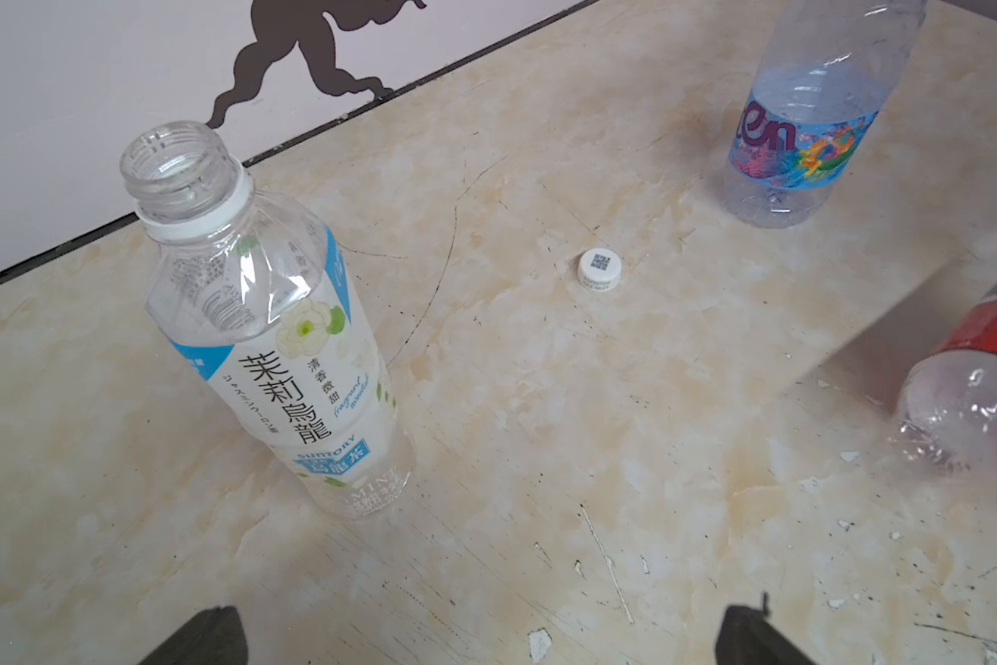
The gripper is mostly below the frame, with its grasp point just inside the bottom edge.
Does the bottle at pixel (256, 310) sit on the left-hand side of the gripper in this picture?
yes
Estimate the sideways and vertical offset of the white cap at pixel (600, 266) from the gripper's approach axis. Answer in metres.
0.094 m to the right and 0.025 m down
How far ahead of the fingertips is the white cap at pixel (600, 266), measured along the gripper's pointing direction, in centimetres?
28.3 cm
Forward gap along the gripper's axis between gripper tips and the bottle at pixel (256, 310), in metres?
0.078 m
